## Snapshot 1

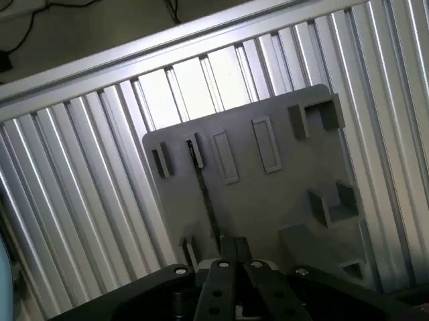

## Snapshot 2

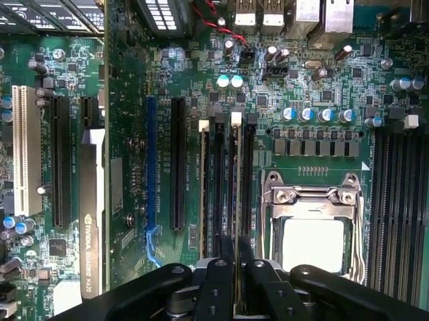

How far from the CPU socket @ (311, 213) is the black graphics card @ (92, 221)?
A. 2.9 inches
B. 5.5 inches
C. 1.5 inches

B

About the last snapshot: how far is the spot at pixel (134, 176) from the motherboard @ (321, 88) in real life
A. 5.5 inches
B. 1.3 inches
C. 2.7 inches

A

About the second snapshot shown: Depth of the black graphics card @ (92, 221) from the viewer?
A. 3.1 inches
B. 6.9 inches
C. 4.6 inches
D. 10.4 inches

C

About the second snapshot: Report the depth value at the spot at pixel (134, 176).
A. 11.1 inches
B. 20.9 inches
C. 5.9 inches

C

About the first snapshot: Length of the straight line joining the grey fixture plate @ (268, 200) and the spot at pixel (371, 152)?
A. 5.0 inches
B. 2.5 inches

A

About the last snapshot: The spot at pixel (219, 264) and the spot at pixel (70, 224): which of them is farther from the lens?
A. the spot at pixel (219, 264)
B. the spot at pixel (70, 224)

B

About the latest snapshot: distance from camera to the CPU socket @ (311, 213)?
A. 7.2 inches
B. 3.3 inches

A

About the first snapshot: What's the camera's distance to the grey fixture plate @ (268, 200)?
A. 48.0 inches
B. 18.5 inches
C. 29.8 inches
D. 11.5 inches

D

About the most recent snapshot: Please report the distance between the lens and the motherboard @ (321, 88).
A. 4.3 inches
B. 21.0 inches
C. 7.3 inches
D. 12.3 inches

C

